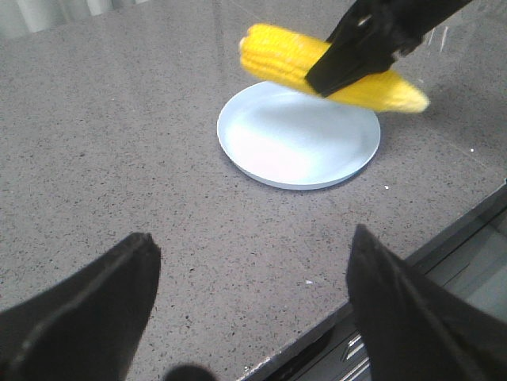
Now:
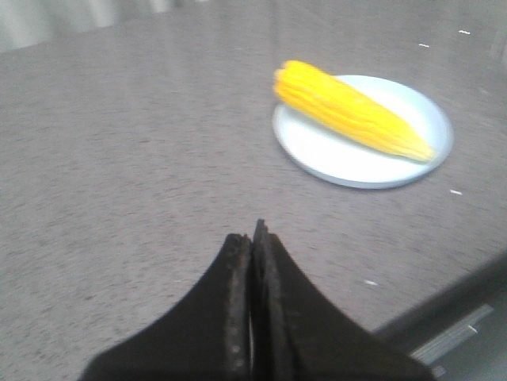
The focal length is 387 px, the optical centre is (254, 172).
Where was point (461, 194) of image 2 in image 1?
[390, 188]
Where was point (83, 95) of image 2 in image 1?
[16, 108]
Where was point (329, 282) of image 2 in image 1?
[270, 286]
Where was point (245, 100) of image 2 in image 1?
[187, 105]
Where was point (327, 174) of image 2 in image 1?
[266, 178]
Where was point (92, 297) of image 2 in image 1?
hidden
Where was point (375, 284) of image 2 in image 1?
[313, 283]
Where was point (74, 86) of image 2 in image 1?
[6, 99]
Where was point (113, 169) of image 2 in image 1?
[50, 186]
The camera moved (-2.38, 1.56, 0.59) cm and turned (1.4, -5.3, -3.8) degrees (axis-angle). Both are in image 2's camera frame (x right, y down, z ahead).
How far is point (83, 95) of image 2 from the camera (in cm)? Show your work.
In image 1: (16, 108)
Lens distortion: small
Corrected for the turn = (16, 108) rotated by (-1.4, 5.3, 3.8) degrees = (68, 107)
Disparity in x = 68 - 83 = -15 px
Pixels from centre = 68 - 254 = -186 px
Depth = (focal length * move right - pixels from centre * move ahead) / disparity = (387 * (-2.38) - (-186) * 0.59) / (-15) = (-921.06 - (-109.74)) / (-15) = -811.32 / (-15) = 54.1 cm
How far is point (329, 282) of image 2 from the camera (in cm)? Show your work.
In image 1: (270, 286)
Lens distortion: small
Corrected for the turn = (270, 286) rotated by (-1.4, 5.3, 3.8) degrees = (298, 299)
Disparity in x = 298 - 329 = -31 px
Pixels from centre = 298 - 254 = 44 px
Depth = (focal length * move right - pixels from centre * move ahead) / disparity = (387 * (-2.38) - 44 * 0.59) / (-31) = (-921.06 - 25.96) / (-31) = -947.02 / (-31) = 30.5 cm
